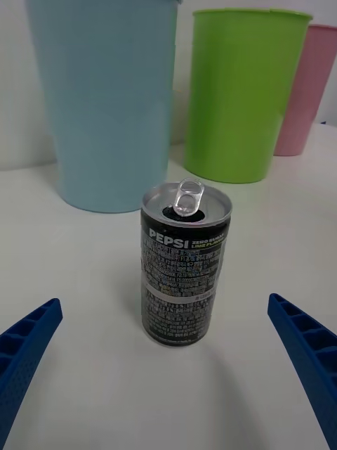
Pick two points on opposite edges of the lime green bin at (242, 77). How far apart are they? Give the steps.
Physical size: about 14.1 cm
Opposite edges: (190, 92), (287, 98)
Apparent size = sqrt((287 - 190)^2 + (98 - 92)^2) = 97 px
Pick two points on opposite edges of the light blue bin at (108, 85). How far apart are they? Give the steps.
Physical size: about 13.6 cm
Opposite edges: (46, 106), (170, 106)
Apparent size = 170 - 46 = 124 px
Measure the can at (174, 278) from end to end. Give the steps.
Physical size: about 11.3 cm
Opposite edges: (164, 344), (191, 180)
Apparent size = sqrt((191 - 164)^2 + (344 - 180)^2) = 166 px
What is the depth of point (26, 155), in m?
0.450
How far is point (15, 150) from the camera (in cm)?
43.7
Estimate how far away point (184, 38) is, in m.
0.499
